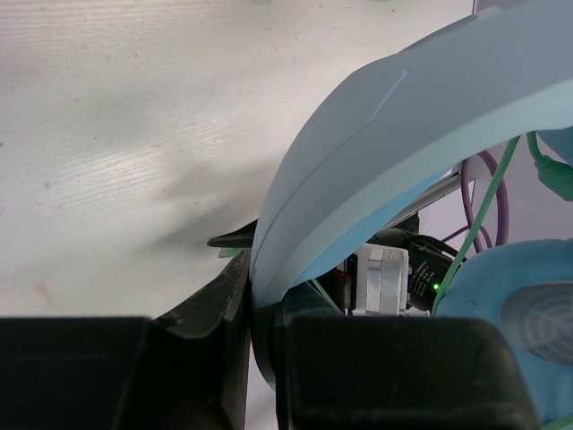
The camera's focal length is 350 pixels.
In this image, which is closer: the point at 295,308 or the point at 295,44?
The point at 295,308
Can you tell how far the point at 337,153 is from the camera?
7.7 cm
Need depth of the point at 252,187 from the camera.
43.8 cm
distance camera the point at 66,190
31.8 cm
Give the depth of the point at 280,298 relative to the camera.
9.3 cm
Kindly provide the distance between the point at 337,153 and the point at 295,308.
3.9 cm
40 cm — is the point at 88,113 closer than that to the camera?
Yes
